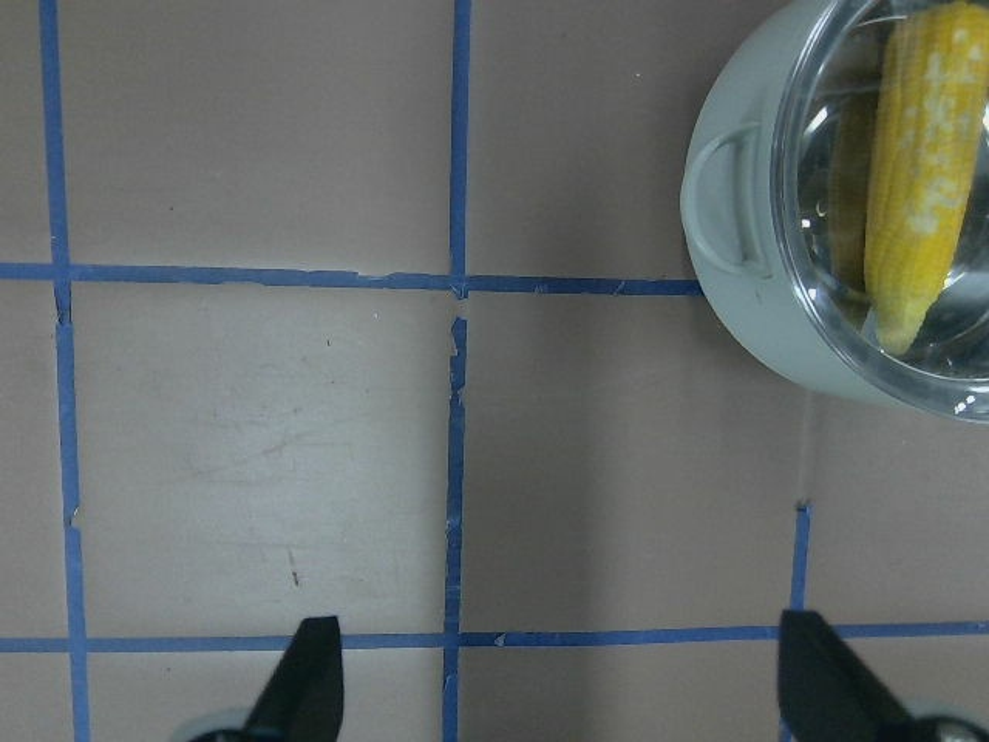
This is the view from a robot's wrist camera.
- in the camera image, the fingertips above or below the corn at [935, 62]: below
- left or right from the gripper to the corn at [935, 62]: right
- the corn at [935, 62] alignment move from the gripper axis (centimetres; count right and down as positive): 20.9, -19.2
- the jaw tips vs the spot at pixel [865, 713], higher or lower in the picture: higher
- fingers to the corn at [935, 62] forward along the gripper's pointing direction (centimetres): 22.9
